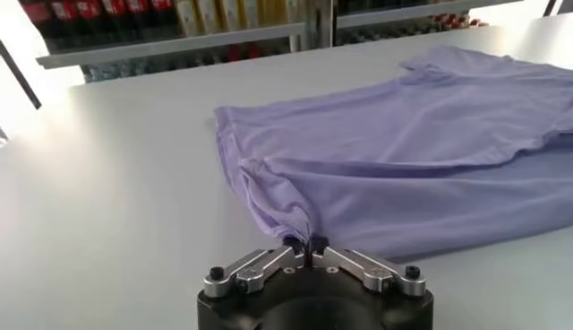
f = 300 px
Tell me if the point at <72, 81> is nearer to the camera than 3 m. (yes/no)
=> yes
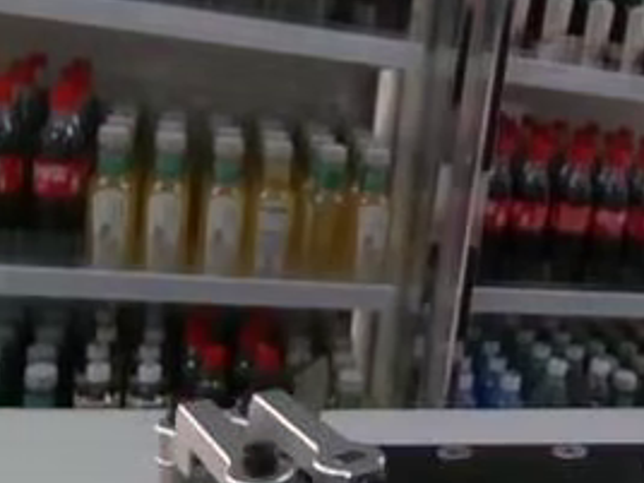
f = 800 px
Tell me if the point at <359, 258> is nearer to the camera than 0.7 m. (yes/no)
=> no
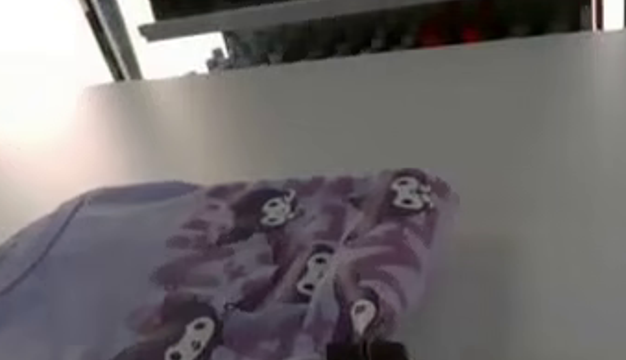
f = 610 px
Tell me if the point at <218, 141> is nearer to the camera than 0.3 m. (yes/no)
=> no
